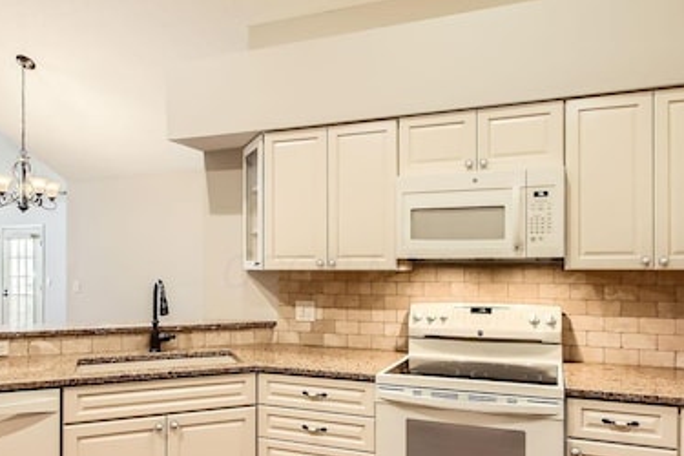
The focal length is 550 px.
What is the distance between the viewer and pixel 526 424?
2180mm

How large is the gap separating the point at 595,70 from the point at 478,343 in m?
1.40

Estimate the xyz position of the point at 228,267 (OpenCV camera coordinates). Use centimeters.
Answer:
(-77, 28, 369)

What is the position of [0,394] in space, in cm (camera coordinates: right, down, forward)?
(-143, 70, 222)

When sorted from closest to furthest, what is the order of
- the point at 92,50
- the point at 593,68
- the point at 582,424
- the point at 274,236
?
the point at 582,424
the point at 593,68
the point at 274,236
the point at 92,50

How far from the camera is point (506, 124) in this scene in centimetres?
269

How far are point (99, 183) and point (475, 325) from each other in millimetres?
5667

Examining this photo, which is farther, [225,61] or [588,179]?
[225,61]

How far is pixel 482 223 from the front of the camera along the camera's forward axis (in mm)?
2648

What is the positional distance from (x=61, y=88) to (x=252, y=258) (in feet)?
9.65

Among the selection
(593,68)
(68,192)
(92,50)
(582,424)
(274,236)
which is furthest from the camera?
(68,192)

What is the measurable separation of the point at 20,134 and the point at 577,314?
19.1 ft

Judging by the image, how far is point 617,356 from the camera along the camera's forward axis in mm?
2692

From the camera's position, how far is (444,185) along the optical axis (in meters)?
2.74

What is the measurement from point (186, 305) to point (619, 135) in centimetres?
521

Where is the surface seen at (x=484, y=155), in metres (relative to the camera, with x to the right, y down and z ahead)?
(0.70, -0.34, 2.72)

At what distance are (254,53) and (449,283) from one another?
5.58ft

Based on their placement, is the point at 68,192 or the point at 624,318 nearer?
the point at 624,318

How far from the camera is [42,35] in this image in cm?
436

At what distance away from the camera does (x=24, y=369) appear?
8.25 ft

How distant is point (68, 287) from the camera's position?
7.10 meters

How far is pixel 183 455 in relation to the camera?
8.24 feet
